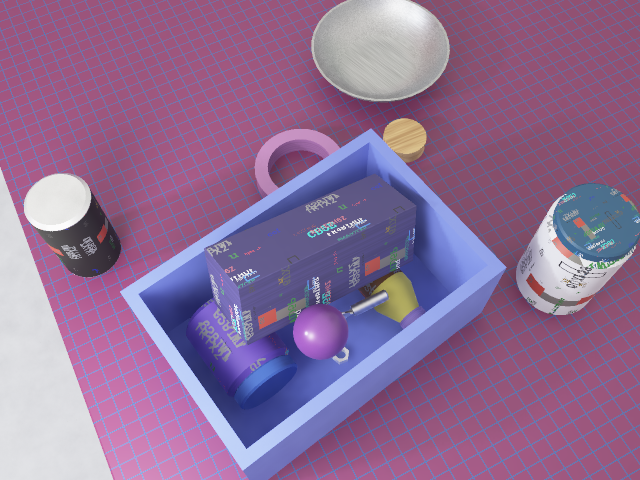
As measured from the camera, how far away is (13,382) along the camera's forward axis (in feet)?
5.239

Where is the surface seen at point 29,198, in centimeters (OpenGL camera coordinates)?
(-28.6, 4.1, -69.0)

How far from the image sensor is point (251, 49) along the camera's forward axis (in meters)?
0.930

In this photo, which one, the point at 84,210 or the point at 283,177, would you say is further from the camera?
the point at 283,177

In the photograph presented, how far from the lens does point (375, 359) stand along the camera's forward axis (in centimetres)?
61.7

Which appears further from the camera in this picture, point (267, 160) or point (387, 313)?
point (267, 160)

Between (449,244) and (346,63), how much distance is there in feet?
1.086

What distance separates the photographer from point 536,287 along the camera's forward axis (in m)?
0.728

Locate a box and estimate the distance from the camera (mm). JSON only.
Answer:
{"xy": [310, 256], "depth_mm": 626}

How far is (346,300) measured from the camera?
767mm

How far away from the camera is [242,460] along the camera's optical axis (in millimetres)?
579

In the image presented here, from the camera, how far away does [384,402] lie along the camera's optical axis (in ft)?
2.361

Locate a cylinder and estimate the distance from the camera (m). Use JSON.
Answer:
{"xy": [405, 138], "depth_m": 0.841}

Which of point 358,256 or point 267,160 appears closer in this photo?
point 358,256

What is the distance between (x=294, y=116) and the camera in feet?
2.891

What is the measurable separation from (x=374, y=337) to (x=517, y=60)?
430mm

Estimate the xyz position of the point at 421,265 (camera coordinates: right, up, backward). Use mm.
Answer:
(114, -29, -785)

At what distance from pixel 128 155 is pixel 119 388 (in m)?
0.289

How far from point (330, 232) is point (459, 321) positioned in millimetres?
173
